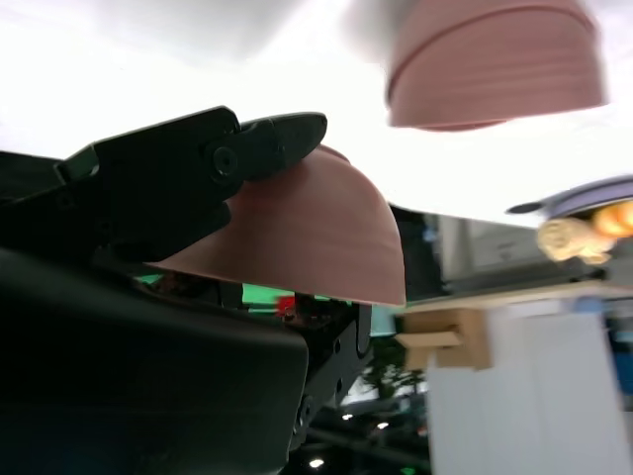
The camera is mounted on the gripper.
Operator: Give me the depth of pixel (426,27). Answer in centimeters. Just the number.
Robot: 20.6
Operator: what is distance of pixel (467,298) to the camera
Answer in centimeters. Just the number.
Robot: 174.6
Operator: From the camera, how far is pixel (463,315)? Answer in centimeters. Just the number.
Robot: 198.5
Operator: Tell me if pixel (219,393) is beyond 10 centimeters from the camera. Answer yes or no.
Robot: No
